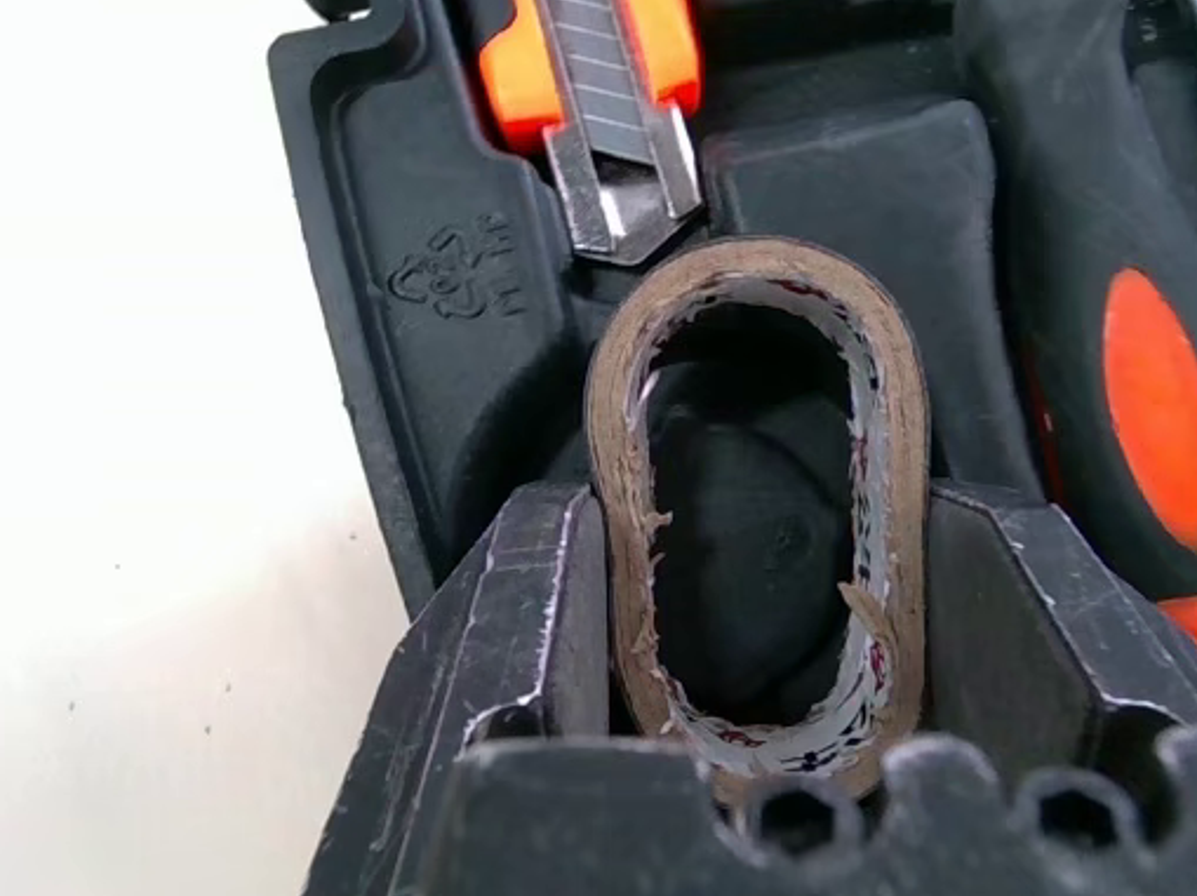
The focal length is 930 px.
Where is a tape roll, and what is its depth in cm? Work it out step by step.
Location: (871, 709)
Opposite edges: (609, 530), (925, 506)
Size in the image = √((925 − 609)² + (530 − 506)²) = 317 px
Real size ≈ 3.2 cm
Depth = focal length × real size / size in the image = 930 × 3.2 / 317 = 9.4 cm
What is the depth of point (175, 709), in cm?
11.9
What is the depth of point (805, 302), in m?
0.10
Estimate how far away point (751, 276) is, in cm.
9.5
